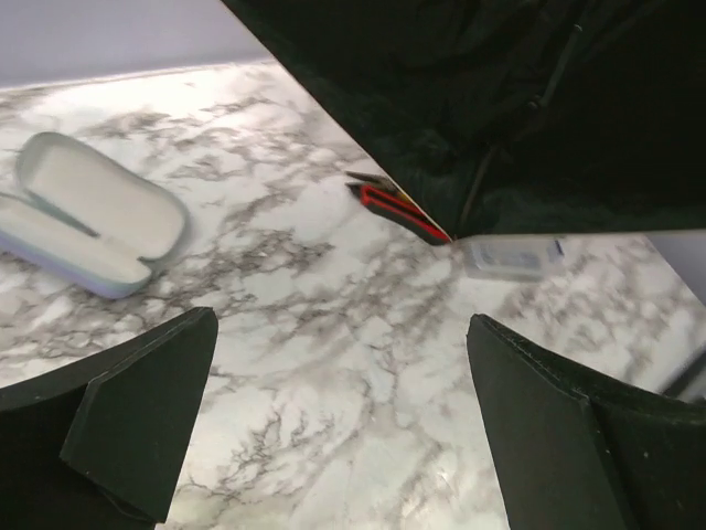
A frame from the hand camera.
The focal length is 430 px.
Please say distance from gripper finger tip until the lavender case at (92, 221). Answer in a sentence. The lavender case at (92, 221) is located 42.1 centimeters from the end effector's fingertips.
